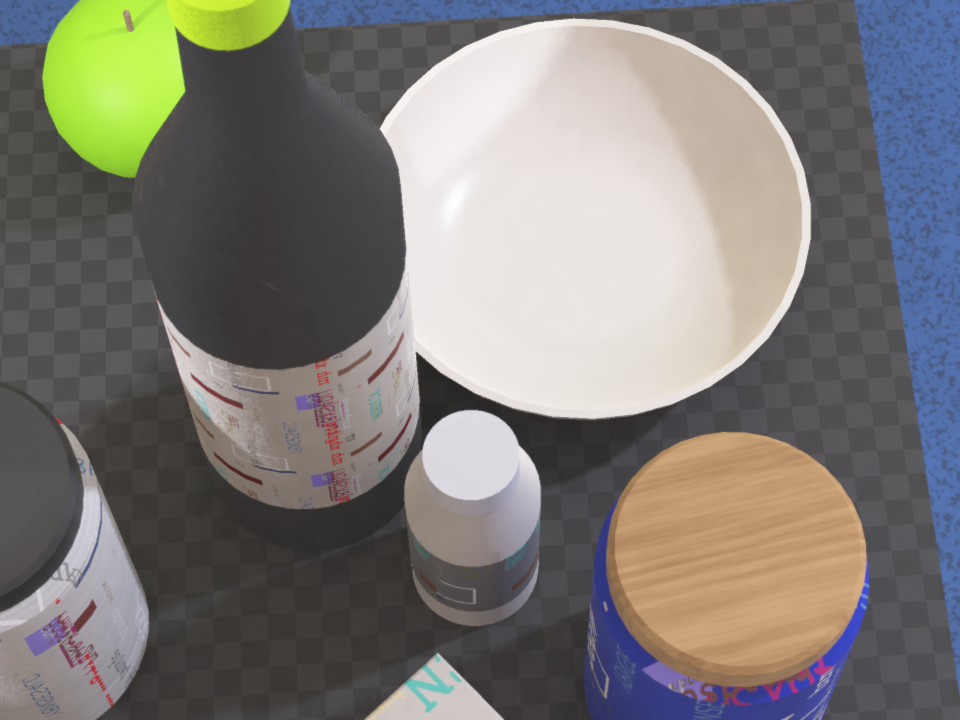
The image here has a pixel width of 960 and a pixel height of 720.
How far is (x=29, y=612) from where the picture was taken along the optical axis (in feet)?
2.240

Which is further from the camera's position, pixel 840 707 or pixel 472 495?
pixel 840 707

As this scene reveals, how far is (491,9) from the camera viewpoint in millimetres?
1931

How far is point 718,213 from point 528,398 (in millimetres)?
107

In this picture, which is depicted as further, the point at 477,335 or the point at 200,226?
the point at 477,335

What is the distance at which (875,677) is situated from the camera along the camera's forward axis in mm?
791

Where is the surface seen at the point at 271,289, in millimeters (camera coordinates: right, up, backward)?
(-57, 19, -638)

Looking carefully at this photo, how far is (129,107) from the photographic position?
82.2 cm

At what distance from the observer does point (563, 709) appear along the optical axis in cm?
78.7

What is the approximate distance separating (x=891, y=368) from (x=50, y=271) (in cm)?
30.8

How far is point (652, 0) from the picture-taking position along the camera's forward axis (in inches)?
76.11

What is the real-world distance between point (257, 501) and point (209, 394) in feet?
0.258

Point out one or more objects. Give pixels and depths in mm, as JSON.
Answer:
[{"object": "bowl", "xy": [594, 218], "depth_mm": 862}, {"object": "bottle", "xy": [282, 281], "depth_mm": 636}]

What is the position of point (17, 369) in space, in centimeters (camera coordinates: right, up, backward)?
(-16.7, -0.3, -84.3)

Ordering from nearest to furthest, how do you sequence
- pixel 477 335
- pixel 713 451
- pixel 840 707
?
pixel 713 451
pixel 840 707
pixel 477 335

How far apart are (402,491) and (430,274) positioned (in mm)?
86

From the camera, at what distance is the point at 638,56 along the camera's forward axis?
863mm

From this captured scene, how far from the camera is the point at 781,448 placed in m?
0.684
